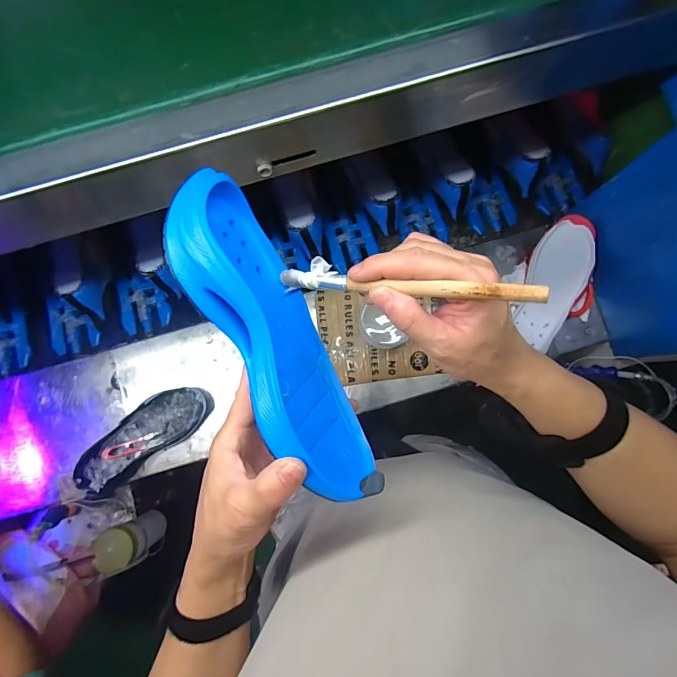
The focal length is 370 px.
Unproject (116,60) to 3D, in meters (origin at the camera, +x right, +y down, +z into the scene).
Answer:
(-0.197, -0.246, 0.330)

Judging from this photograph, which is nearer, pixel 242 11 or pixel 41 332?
pixel 242 11

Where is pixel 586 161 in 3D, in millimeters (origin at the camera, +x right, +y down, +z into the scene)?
(484, -347, 731)

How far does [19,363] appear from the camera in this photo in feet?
2.463

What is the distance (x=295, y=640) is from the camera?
0.255m

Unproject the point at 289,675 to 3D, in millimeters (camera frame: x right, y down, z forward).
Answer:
(-31, 209, 233)

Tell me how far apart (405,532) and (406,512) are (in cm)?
2.7

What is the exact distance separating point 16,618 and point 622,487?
95.5 centimetres

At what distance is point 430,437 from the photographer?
89.8cm

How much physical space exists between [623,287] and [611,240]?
0.083 m

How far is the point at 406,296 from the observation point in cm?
24.3

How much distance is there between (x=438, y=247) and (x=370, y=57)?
0.197 m

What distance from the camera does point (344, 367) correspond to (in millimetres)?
672

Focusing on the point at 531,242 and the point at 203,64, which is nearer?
the point at 203,64

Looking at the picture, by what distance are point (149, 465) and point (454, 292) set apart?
66.1 cm

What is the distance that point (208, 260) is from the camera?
0.777 ft

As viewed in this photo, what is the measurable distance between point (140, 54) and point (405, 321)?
1.108 ft

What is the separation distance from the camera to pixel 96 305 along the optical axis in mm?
705

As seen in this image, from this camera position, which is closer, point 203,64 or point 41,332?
point 203,64

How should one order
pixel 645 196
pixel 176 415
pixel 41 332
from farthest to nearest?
pixel 41 332 > pixel 176 415 > pixel 645 196

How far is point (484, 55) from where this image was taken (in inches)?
12.70

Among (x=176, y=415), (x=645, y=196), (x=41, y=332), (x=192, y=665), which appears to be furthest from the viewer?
(x=41, y=332)

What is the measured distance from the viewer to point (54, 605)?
759mm
